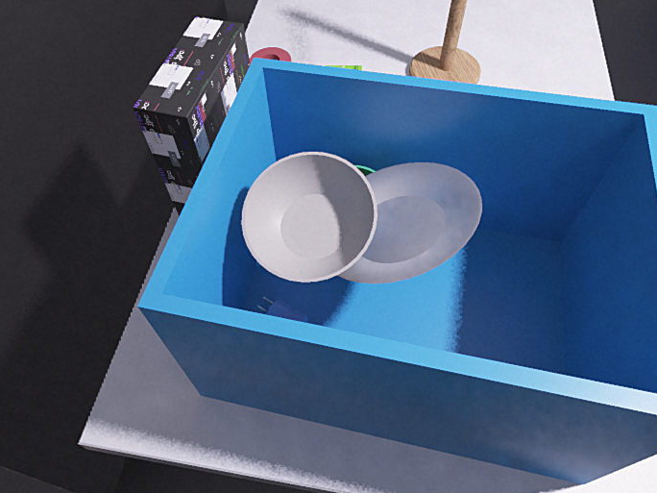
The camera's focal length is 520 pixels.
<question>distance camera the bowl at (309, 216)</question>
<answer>53.3 cm</answer>
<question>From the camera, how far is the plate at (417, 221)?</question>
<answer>53.2 cm</answer>
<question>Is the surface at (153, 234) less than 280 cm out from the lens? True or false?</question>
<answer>true</answer>
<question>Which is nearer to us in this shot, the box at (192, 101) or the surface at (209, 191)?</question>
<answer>the surface at (209, 191)</answer>
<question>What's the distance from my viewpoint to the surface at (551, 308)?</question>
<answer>62.0 cm</answer>
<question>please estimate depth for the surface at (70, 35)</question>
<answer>85.7 cm</answer>
